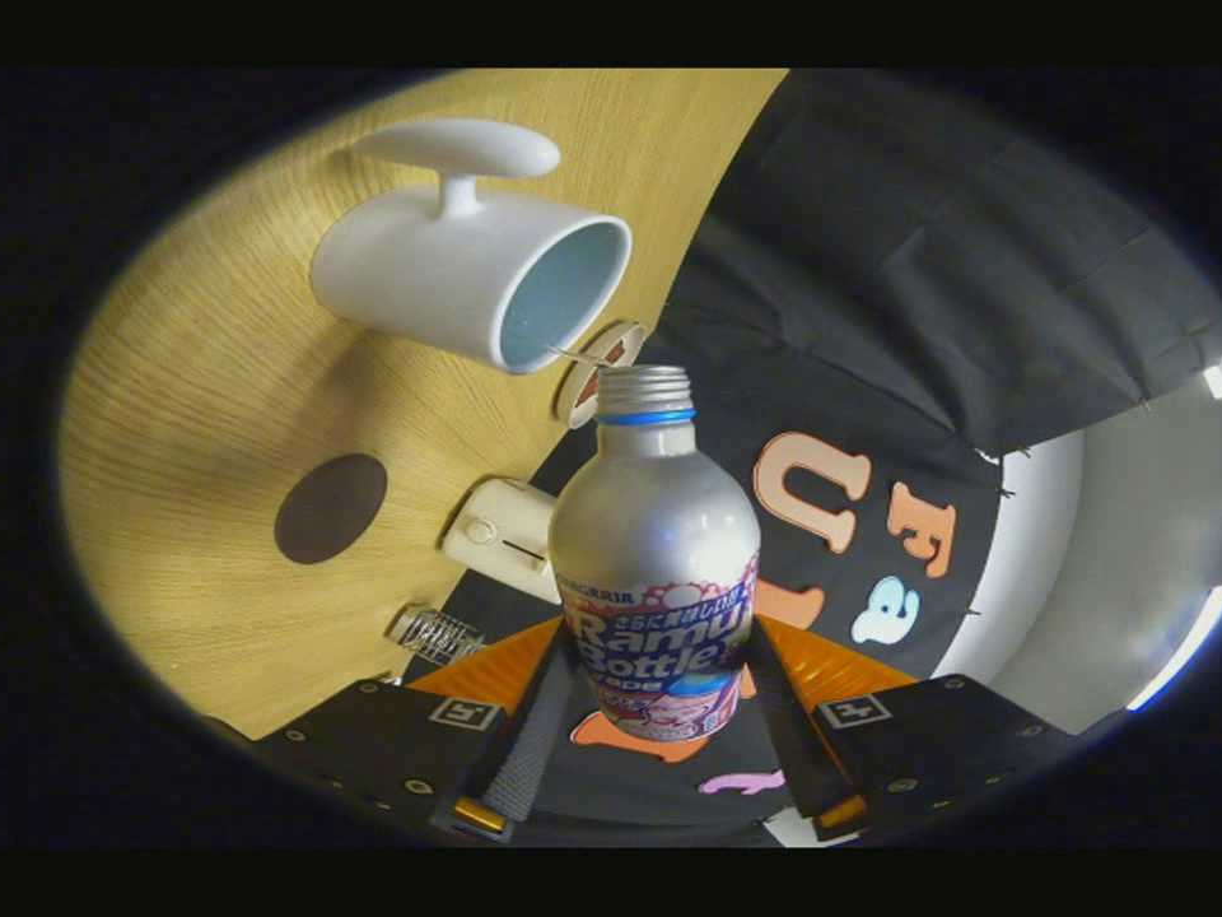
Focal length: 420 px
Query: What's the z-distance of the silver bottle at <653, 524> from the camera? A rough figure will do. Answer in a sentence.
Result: The z-distance from the camera to the silver bottle at <653, 524> is 10 cm.
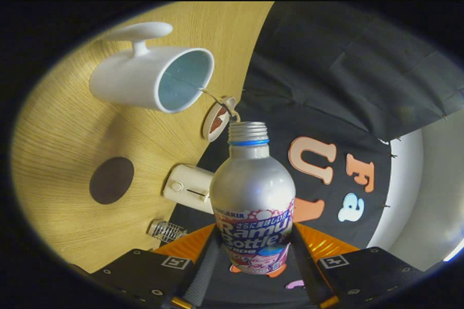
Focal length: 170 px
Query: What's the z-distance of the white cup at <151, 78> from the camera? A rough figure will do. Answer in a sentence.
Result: The z-distance from the camera to the white cup at <151, 78> is 8 cm.
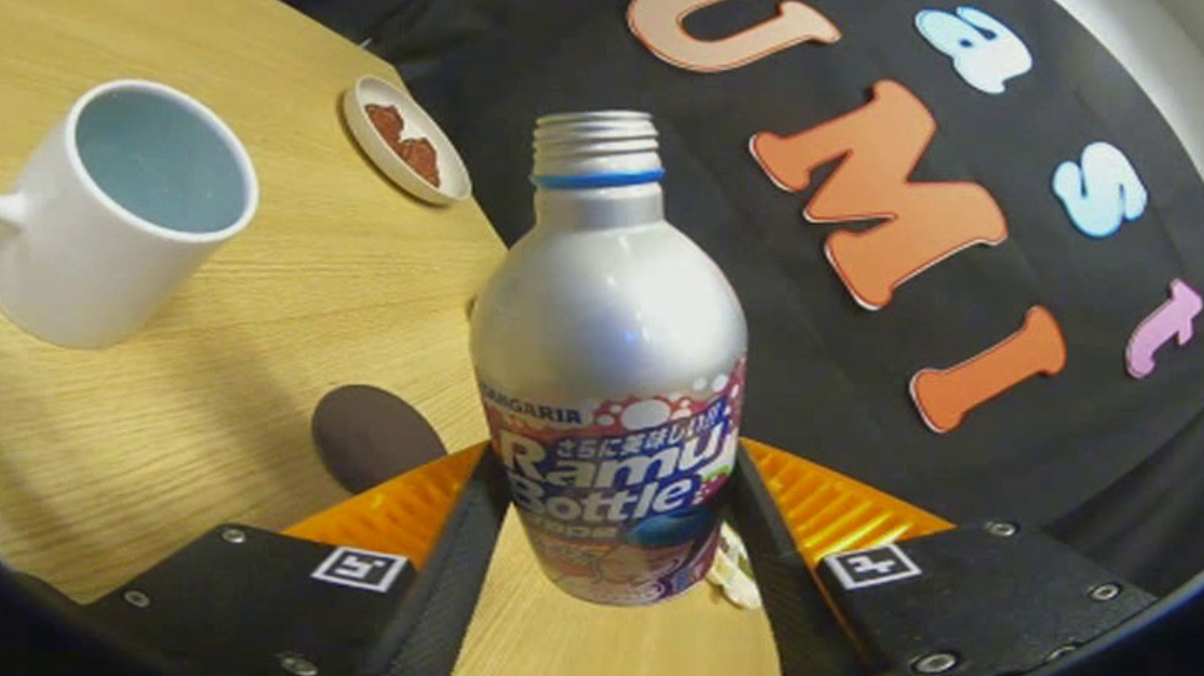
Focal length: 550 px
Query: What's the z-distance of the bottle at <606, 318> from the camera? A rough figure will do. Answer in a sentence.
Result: The z-distance from the camera to the bottle at <606, 318> is 10 cm.
